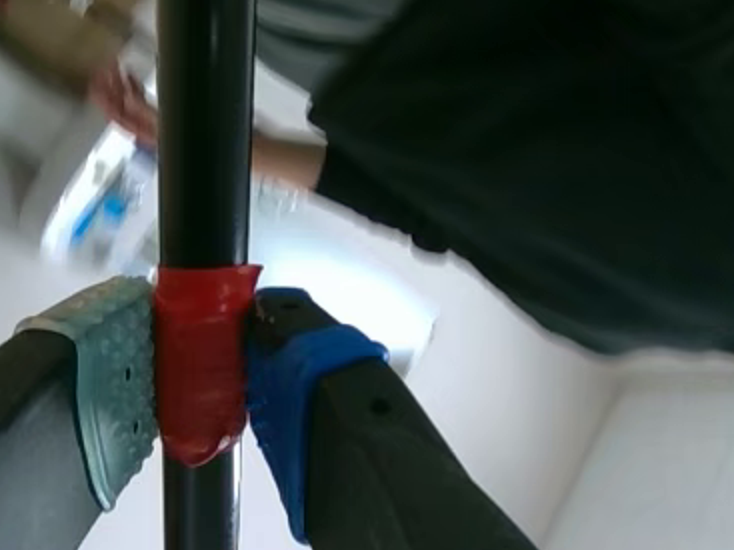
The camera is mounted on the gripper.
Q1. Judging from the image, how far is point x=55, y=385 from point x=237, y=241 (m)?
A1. 0.04 meters

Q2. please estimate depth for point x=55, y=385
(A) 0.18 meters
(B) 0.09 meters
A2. B

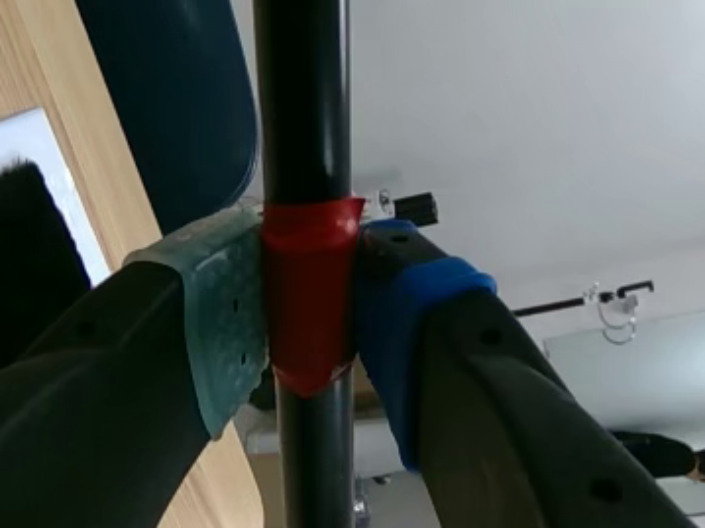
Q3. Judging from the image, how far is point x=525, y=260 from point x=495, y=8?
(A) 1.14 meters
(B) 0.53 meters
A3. A

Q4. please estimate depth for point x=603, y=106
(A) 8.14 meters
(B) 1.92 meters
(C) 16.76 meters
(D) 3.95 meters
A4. B

